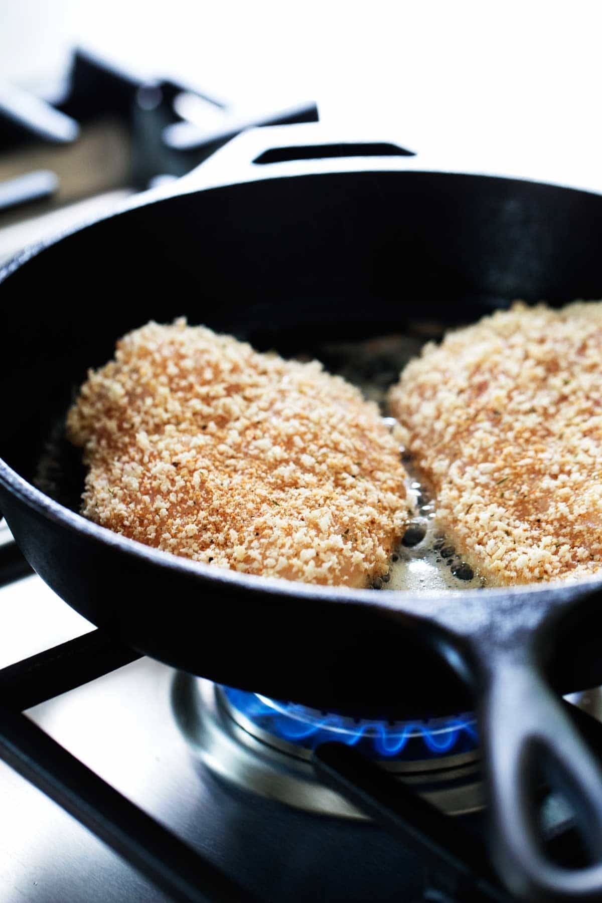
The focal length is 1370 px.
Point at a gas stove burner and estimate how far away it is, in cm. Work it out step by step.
Location: (297, 730)
Endpoints: (178, 722), (478, 773)
Size in pixels = sqrt((478 - 178)^2 + (773 - 722)^2) = 304 px
Real size: about 11.2 cm
Distance from the camera = focal length * real size / size in pixels = 1370 * 11.2 / 304 = 50.5 cm
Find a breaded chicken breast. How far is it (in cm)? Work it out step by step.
Location: (238, 458)
Endpoints: (79, 396), (404, 523)
Size in pixels = sqrt((404 - 79)^2 + (523 - 396)^2) = 349 px
Real size: about 14.4 cm
Distance from the camera = focal length * real size / size in pixels = 1370 * 14.4 / 349 = 56.5 cm
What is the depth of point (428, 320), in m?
0.69
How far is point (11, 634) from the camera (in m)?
0.55
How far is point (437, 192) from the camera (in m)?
0.65
